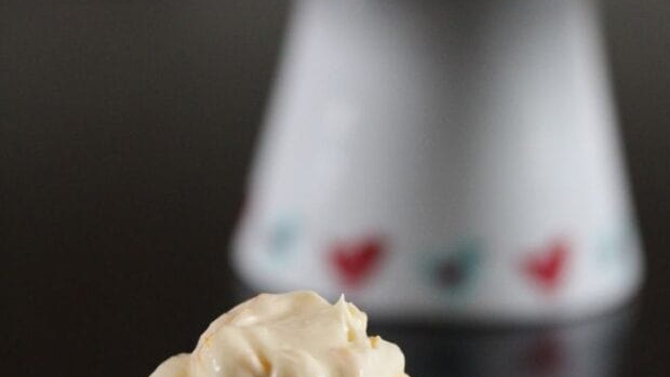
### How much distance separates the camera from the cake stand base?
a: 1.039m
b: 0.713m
b: 0.713m

